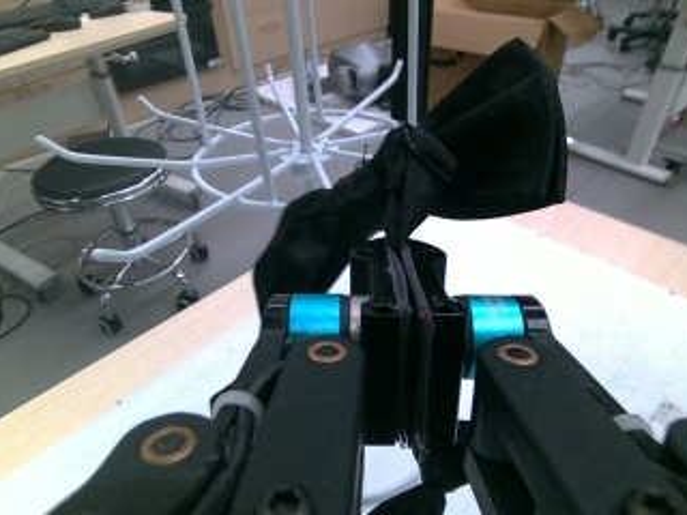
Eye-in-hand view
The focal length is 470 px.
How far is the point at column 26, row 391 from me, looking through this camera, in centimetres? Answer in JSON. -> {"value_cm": 114.9}
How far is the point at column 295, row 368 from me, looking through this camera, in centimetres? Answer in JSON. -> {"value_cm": 6.9}
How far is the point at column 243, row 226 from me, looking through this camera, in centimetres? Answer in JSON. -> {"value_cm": 164.0}
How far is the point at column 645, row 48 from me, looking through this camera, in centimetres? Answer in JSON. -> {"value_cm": 299.3}
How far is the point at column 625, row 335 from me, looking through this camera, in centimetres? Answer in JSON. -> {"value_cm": 37.4}
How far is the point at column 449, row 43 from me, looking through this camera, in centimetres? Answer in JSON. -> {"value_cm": 178.4}
